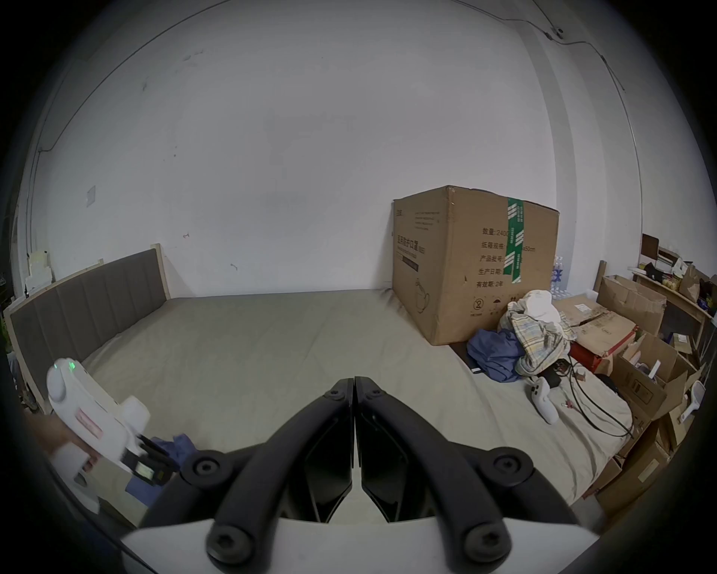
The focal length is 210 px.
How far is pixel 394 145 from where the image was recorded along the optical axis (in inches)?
38.57

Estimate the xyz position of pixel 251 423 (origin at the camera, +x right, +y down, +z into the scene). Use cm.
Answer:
(-23.0, 29.1, 35.8)

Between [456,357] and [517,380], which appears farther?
[456,357]

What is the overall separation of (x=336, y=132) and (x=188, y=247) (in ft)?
3.62

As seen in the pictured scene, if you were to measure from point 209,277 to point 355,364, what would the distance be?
3.576 feet

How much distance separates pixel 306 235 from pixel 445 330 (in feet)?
2.74

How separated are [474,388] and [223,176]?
145.8cm

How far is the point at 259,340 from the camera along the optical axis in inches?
26.52

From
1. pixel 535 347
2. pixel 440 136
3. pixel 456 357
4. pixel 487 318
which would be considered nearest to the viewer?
pixel 535 347

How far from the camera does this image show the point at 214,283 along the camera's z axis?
1.12 metres

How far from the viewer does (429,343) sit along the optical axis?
2.194 ft

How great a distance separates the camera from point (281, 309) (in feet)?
3.08

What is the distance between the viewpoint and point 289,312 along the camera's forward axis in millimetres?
892

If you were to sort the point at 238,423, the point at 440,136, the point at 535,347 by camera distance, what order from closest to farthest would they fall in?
the point at 238,423 < the point at 535,347 < the point at 440,136

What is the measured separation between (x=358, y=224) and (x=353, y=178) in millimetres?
246

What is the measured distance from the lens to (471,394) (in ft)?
1.41

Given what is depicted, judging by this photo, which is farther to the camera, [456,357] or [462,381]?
[456,357]

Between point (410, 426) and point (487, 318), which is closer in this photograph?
point (410, 426)

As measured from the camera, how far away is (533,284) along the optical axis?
2.023 feet

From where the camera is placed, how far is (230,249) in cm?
107.1

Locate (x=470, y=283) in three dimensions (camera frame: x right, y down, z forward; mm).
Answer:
(341, -14, 592)

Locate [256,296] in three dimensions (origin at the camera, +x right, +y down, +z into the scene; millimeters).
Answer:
(-570, 47, 1096)

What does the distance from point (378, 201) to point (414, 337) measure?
28.99 inches
